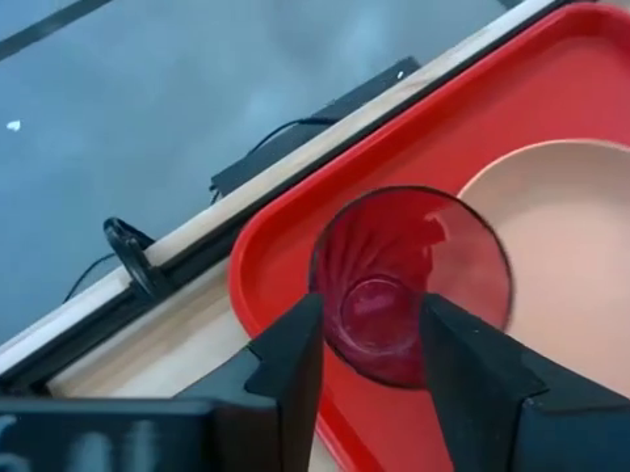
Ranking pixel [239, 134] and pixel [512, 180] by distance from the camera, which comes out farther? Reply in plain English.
Of pixel [239, 134] and pixel [512, 180], the one sitting further away is pixel [239, 134].
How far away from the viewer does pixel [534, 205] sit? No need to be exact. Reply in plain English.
Pixel [534, 205] has a depth from the camera of 35 centimetres.
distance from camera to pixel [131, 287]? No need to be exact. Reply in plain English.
Seen from the camera, pixel [131, 287] lies at a depth of 32 centimetres.
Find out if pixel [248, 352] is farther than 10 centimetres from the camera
no
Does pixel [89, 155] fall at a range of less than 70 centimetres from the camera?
no
